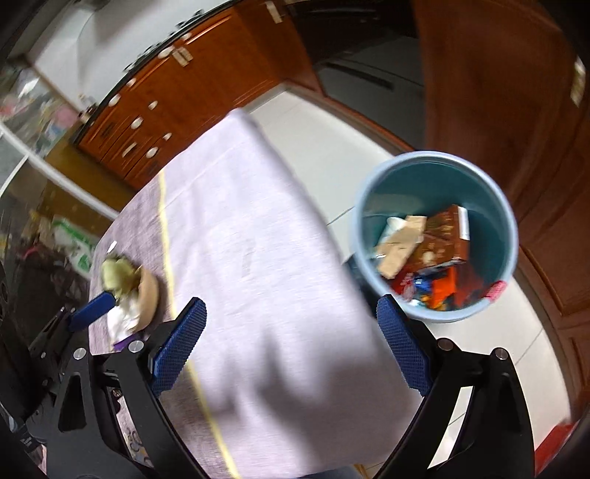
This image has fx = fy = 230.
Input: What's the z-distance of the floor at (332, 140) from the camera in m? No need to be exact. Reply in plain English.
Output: About 0.96 m from the camera.
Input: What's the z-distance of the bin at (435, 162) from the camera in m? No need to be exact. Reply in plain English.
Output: About 0.27 m from the camera.
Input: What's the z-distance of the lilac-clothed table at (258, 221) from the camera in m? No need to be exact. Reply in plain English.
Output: About 0.27 m from the camera.
